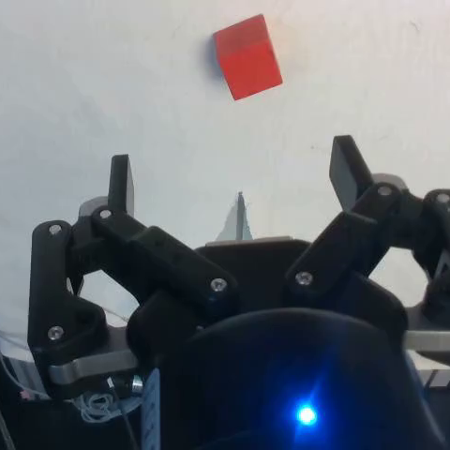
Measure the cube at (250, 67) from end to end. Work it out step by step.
Real size ≈ 6.8 cm
Edge pixels: (235, 25), (259, 93)
Size in the image = √((259 − 235)² + (93 − 25)²) = 72 px
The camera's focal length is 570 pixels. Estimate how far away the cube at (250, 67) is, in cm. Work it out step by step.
Depth = focal length × real size ÷ size in the image = 570 × 6.8 ÷ 72 = 53.8 cm
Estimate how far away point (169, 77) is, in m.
0.59
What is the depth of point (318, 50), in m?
0.57
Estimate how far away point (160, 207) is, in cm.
72.1
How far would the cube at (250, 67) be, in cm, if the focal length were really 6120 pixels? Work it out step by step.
Depth = focal length × real size ÷ size in the image = 6120 × 6.8 ÷ 72 = 578.0 cm
